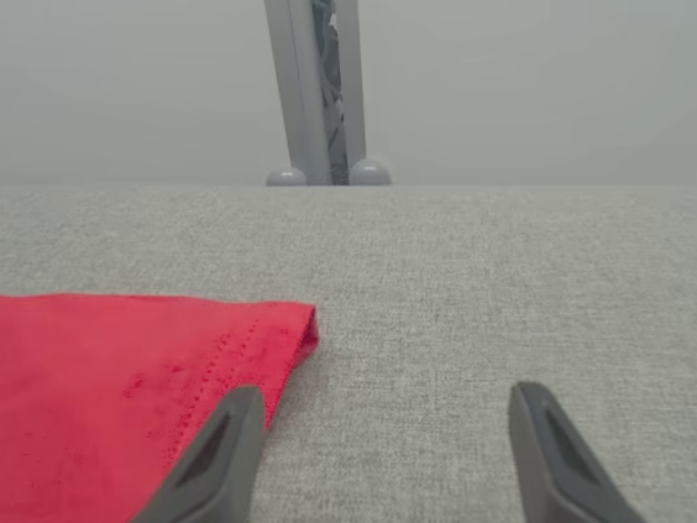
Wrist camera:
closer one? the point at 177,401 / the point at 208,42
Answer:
The point at 177,401, by the look of it.
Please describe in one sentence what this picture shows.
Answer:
A piece of red fabric with stitching along its edge lies on a grey, textured surface, with two gripper fingers in the foreground and a grey upright structure against a pale background.
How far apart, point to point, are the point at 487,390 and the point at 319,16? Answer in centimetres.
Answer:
Around 44.2 cm, point to point.
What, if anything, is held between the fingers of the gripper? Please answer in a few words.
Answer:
Nothing is held.
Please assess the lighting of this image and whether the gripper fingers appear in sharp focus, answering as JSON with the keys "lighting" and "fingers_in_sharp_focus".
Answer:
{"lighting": "soft and even", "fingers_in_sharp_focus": false}
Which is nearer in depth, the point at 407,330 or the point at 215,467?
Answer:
That would be the point at 215,467.
